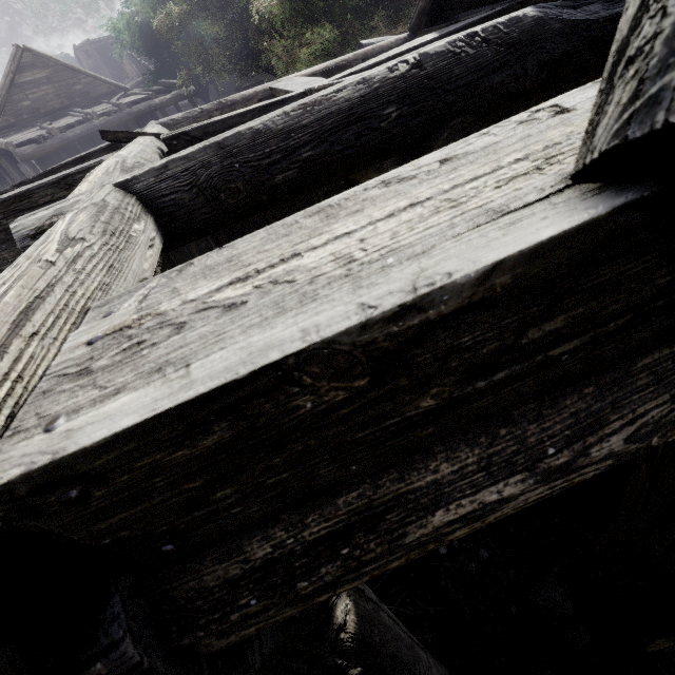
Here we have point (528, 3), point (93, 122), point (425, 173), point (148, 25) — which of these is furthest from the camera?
point (148, 25)

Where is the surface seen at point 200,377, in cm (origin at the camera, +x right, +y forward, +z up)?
(-18, 44, -5)

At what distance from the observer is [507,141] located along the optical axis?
692 mm

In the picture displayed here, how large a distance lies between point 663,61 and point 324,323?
48 centimetres

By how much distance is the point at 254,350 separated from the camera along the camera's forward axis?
44cm

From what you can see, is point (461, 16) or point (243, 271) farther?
point (461, 16)

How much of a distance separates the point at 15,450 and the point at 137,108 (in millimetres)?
26911

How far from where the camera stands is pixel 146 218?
1633 millimetres

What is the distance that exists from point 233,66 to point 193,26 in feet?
43.4

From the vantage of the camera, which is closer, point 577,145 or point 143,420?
point 143,420

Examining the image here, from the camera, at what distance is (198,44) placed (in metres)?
19.8

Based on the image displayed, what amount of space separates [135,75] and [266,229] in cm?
5398

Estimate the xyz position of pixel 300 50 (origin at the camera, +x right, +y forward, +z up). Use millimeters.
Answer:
(-1152, 10383, 8842)

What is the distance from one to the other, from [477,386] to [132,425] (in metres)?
0.52

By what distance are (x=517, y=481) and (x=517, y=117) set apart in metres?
0.82

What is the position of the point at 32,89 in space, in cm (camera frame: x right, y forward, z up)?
(-1662, 1838, 1352)

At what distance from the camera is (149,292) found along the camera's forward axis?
28.9 inches

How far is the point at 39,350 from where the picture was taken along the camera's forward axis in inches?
30.5

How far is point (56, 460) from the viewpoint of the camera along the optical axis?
0.41 meters

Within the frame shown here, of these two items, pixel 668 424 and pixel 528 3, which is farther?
pixel 528 3

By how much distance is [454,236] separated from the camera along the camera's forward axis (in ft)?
1.63

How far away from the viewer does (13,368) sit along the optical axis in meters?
0.71

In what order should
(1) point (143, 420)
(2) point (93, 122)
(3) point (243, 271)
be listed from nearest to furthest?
(1) point (143, 420), (3) point (243, 271), (2) point (93, 122)
